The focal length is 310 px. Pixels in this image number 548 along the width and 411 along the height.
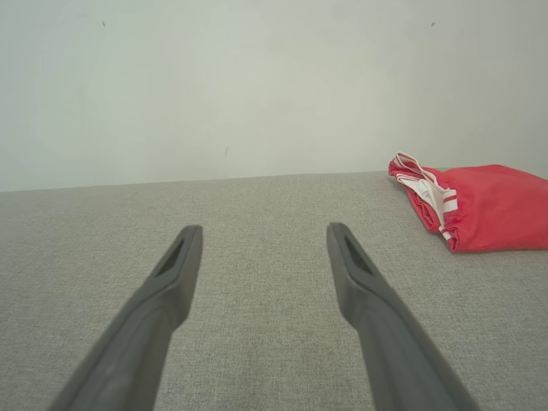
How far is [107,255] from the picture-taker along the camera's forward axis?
30.6 cm

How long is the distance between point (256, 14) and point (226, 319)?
514mm

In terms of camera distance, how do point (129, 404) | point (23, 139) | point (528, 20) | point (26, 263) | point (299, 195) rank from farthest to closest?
point (23, 139) > point (528, 20) > point (299, 195) > point (26, 263) > point (129, 404)

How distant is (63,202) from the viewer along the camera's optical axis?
44.0 centimetres

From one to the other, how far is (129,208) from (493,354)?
1.302ft

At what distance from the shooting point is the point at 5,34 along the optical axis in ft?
1.90

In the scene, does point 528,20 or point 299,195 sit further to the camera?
point 528,20

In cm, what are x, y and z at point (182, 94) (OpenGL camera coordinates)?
(-17.4, 21.1, -60.2)

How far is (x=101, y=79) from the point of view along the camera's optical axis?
60.0 cm

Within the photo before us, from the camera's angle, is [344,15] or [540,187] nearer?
[540,187]

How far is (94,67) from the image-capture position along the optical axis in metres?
0.59

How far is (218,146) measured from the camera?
640 millimetres

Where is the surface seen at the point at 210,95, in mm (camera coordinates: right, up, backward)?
(-120, 208, -600)

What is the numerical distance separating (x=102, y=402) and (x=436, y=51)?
656 millimetres

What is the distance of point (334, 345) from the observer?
0.20 meters

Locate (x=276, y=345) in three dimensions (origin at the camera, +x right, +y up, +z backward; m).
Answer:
(0.002, -0.096, -0.207)

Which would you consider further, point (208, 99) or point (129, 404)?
point (208, 99)

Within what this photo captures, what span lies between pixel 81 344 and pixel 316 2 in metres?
0.57

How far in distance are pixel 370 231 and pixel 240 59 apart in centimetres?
41.8

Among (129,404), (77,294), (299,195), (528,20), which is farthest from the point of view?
(528,20)

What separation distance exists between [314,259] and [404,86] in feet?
1.45

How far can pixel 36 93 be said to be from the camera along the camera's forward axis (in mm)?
620

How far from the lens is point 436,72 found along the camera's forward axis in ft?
1.83
